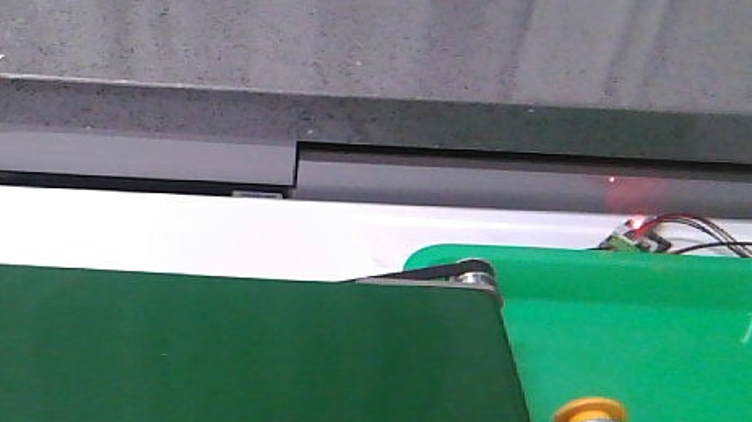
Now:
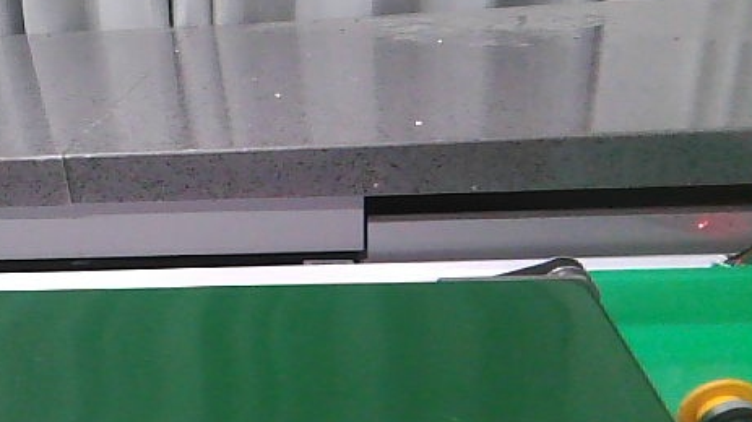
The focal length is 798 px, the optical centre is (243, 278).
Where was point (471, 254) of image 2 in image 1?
[395, 196]
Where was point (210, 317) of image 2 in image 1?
[139, 314]
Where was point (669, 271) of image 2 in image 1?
[571, 254]
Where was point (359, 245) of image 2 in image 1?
[289, 181]
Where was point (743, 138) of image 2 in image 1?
[663, 118]
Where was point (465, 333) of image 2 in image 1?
[376, 352]
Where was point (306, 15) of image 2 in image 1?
out of view
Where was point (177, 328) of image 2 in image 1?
[107, 327]
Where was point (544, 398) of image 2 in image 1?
out of view
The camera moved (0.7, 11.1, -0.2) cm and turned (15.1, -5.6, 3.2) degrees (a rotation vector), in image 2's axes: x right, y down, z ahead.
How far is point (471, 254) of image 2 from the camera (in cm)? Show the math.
In image 1: (395, 196)
Lens distortion: small
Corrected for the turn = (395, 196) rotated by (-15.1, 5.6, -3.2) degrees = (480, 397)
Parallax in y = 397 - 254 = 143 px
Pixels from centre = 397 - 278 = 119 px
Depth = (focal length × move down - pixels from centre × move ahead) / parallax = (798 × 11.1 - 119 × (-0.2)) / 143 = (8857.8 - (-23.8)) / 143 = 8881.6 / 143 = 62.1 cm
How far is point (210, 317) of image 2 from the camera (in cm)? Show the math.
In image 1: (139, 314)
Lens distortion: small
Corrected for the turn = (139, 314) rotated by (-15.1, 5.6, -3.2) degrees = (223, 535)
Parallax in y = 535 - 317 = 218 px
Pixels from centre = 535 - 278 = 257 px
Depth = (focal length × move down - pixels from centre × move ahead) / parallax = (798 × 11.1 - 257 × (-0.2)) / 218 = (8857.8 - (-51.4)) / 218 = 8909.2 / 218 = 40.9 cm
